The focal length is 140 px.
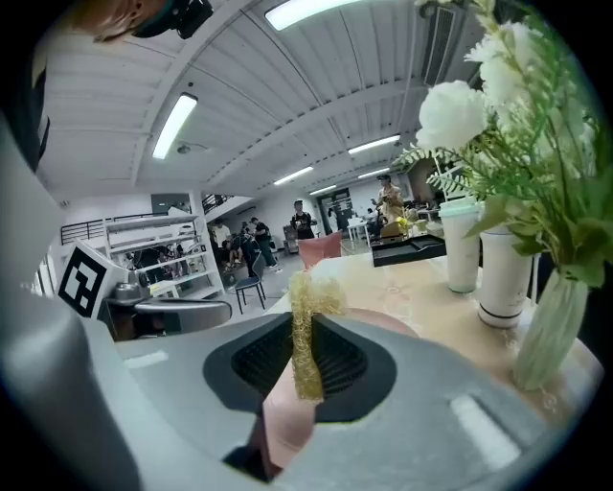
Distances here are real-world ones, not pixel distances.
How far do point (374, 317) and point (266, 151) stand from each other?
3.59 meters

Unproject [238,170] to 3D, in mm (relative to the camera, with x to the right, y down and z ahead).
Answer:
(-1669, -1808, 3296)

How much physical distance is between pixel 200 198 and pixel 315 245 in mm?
3267

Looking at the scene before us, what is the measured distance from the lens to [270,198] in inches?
198.66

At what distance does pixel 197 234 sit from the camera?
8.759ft

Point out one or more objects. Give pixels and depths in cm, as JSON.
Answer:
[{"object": "sponge", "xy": [307, 299], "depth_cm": 11.0}, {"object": "plate", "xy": [388, 323], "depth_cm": 19.9}]

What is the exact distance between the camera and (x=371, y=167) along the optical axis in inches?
189.55

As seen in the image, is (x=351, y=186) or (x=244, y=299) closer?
(x=244, y=299)

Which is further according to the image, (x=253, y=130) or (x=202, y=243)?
(x=202, y=243)

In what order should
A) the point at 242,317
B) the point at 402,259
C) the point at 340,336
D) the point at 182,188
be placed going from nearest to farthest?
the point at 340,336
the point at 402,259
the point at 242,317
the point at 182,188

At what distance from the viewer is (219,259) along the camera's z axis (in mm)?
3645

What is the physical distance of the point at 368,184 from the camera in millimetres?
4892

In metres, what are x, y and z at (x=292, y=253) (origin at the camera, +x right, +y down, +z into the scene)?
(-0.395, 0.450, 5.179)

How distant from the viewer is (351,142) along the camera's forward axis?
3250 millimetres

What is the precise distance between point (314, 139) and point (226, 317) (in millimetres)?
3656

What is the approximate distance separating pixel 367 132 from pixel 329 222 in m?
3.05

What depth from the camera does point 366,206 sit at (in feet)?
16.33

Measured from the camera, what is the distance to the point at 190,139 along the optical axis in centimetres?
173.7
